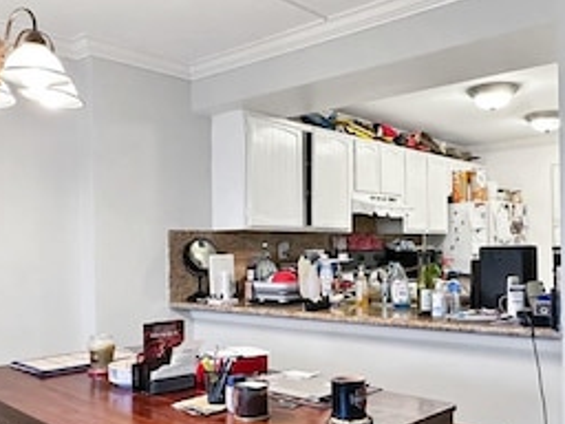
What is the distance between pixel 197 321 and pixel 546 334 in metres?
2.31

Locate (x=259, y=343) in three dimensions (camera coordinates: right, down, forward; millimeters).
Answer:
(-112, 788, 3570)

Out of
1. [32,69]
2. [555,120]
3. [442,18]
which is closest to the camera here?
[32,69]

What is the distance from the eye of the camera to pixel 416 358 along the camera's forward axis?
2.80 m

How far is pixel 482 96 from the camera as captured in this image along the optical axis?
3.98 meters

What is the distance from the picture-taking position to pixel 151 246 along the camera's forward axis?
12.3 ft

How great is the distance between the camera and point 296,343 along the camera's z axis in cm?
336

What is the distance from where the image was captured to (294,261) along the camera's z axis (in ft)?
15.2

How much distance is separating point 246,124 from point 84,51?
39.7 inches

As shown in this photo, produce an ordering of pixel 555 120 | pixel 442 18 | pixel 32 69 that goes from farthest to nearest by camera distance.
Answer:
pixel 555 120 → pixel 442 18 → pixel 32 69

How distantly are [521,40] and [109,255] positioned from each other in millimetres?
2478

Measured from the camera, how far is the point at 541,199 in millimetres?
5756

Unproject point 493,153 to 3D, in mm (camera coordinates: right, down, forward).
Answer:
(2272, -614, 6143)

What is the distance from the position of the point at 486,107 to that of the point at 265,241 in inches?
73.4

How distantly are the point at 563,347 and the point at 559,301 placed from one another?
0.25 m

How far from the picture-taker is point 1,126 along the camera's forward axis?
3.31m

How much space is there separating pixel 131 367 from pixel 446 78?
6.83 feet

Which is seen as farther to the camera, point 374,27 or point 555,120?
point 555,120

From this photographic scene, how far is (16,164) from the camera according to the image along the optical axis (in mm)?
3368

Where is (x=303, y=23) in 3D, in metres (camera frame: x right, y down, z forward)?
(0.13, -0.97, 3.12)

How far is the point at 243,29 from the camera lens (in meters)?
3.24

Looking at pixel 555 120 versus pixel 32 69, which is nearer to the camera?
pixel 32 69
